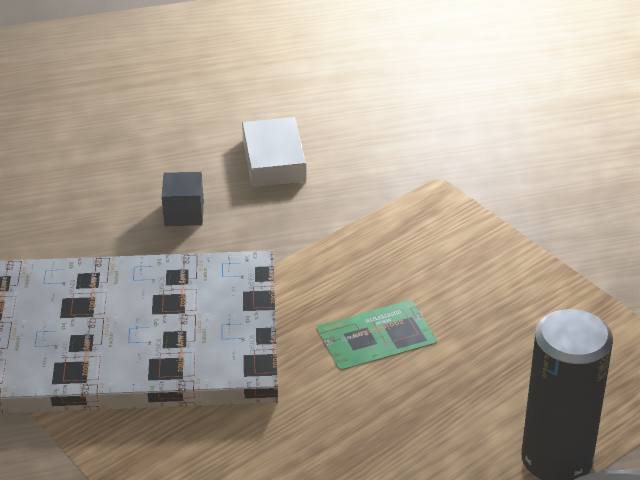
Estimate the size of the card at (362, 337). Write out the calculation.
True size ≈ 8.4 cm
Edge pixels: (328, 347), (424, 320)
Size in pixels = √((424 − 328)² + (347 − 320)²) = 100 px
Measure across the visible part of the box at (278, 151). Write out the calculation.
True size ≈ 5.2 cm
Edge pixels: (246, 154), (302, 149)
Size in pixels = √((302 − 246)² + (154 − 149)²) = 56 px
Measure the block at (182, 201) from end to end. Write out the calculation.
True size ≈ 4.7 cm
Edge pixels: (182, 172), (182, 225)
Size in pixels = 225 − 172 = 53 px
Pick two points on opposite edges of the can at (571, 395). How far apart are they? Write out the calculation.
True size ≈ 5.1 cm
Edge pixels: (529, 390), (602, 400)
Size in pixels = √((602 − 529)² + (400 − 390)²) = 74 px
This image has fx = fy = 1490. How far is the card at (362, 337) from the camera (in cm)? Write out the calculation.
Distance from the camera = focal length × true size ÷ size in pixels = 1490 × 8.4 ÷ 100 = 125.2 cm
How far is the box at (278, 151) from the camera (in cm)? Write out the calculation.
Distance from the camera = focal length × true size ÷ size in pixels = 1490 × 5.2 ÷ 56 = 138.4 cm
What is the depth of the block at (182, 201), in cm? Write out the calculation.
Distance from the camera = focal length × true size ÷ size in pixels = 1490 × 4.7 ÷ 53 = 132.1 cm
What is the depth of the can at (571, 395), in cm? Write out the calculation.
Distance from the camera = focal length × true size ÷ size in pixels = 1490 × 5.1 ÷ 74 = 102.7 cm
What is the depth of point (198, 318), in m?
1.206
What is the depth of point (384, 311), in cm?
123.5
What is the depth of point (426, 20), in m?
1.576
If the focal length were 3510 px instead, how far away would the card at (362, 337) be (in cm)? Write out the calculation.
Distance from the camera = focal length × true size ÷ size in pixels = 3510 × 8.4 ÷ 100 = 294.8 cm
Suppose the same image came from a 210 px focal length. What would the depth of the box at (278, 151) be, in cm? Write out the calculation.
Distance from the camera = focal length × true size ÷ size in pixels = 210 × 5.2 ÷ 56 = 19.5 cm
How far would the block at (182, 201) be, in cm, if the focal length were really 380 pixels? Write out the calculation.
Distance from the camera = focal length × true size ÷ size in pixels = 380 × 4.7 ÷ 53 = 33.7 cm
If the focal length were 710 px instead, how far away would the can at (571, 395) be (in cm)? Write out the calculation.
Distance from the camera = focal length × true size ÷ size in pixels = 710 × 5.1 ÷ 74 = 48.9 cm
